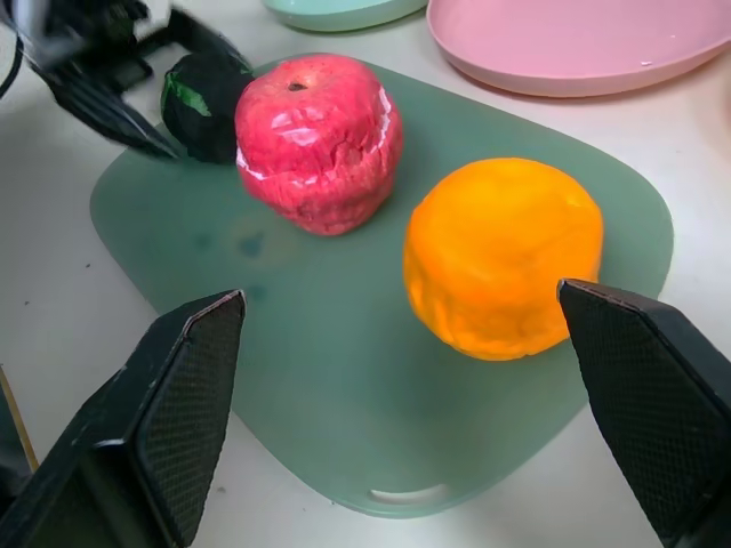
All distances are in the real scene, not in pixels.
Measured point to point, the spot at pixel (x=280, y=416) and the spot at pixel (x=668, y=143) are 21.3 centimeters apart.
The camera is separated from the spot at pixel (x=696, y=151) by 20.3 centimeters.
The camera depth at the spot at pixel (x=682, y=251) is 17.6 centimeters.
